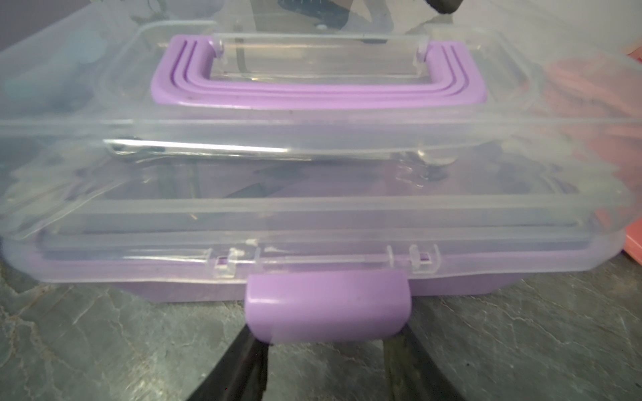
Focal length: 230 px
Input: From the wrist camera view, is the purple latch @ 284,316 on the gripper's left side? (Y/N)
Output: Y
